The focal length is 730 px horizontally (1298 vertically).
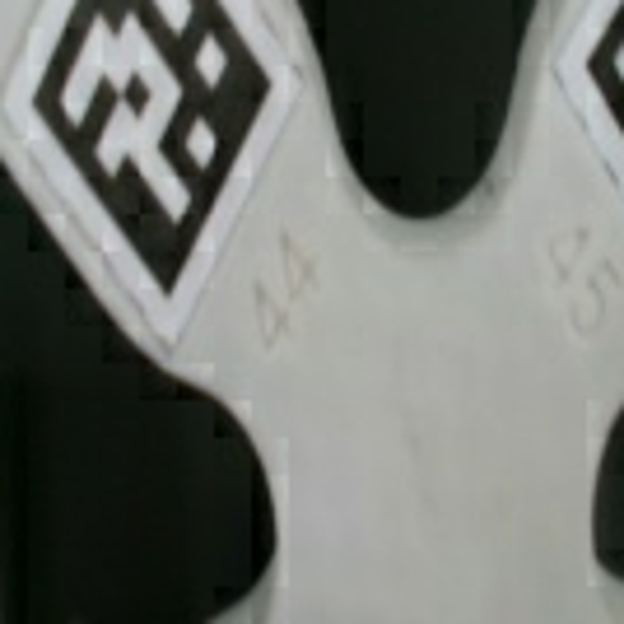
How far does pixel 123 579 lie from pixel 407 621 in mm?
59

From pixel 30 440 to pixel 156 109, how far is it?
6.6 cm

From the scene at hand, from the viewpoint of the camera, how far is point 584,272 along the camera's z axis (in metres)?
0.088

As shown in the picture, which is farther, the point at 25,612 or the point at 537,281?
the point at 25,612

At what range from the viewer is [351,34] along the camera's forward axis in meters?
0.146

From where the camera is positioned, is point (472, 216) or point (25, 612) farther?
point (25, 612)

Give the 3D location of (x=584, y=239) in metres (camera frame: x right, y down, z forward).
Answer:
(0.033, -0.005, 0.088)

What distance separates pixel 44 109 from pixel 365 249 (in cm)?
3.9

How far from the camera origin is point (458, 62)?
14.3 centimetres

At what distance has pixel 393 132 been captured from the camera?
0.466 feet

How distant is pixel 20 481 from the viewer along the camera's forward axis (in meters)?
0.138

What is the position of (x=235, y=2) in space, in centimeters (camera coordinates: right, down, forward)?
(-0.9, -2.0, 8.6)

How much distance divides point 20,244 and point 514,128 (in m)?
0.097

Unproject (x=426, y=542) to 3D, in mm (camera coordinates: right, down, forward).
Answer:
(15, 17, 95)

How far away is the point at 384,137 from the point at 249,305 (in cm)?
5.8

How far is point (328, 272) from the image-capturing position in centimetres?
9.0

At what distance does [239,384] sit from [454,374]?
0.089ft

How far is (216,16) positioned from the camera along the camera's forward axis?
0.285ft

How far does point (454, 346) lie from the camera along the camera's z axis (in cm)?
9.1

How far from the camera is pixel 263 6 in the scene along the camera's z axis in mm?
86
